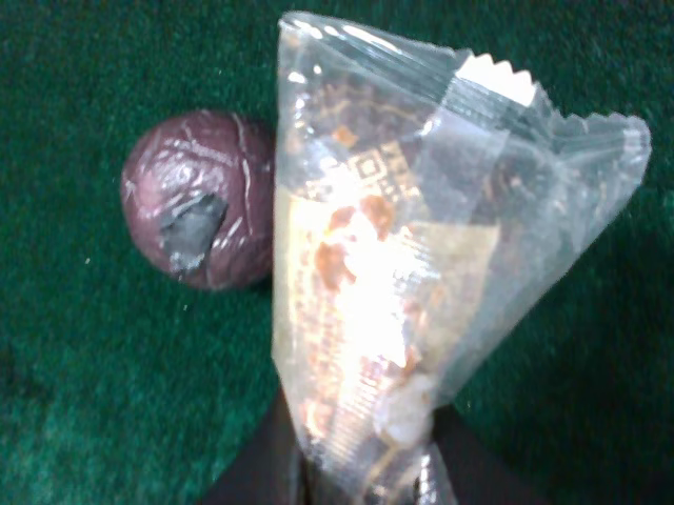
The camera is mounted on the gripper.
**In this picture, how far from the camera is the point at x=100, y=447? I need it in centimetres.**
Around 24.7 cm

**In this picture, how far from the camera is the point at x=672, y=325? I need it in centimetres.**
Around 20.7 cm

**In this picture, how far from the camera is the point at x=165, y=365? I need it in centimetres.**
Around 24.1 cm

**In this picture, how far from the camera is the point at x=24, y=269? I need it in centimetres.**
Around 25.2 cm

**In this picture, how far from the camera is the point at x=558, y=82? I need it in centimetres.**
Around 21.2 cm

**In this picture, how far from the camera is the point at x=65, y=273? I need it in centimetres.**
Around 24.8 cm

